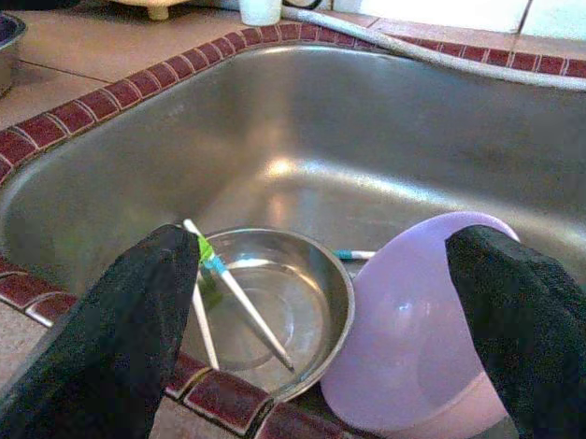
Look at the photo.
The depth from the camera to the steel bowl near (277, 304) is 28.6 centimetres.
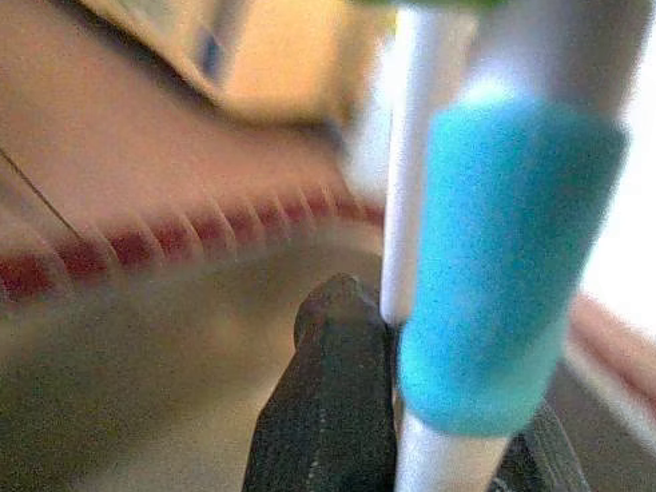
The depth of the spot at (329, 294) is 8.3 centimetres.
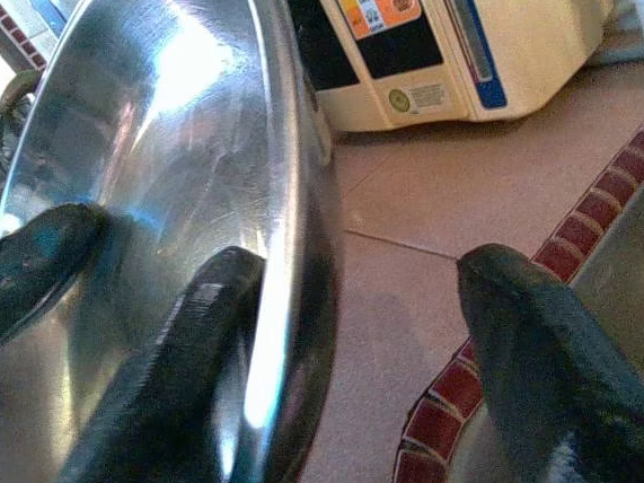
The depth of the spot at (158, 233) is 16.1 centimetres.
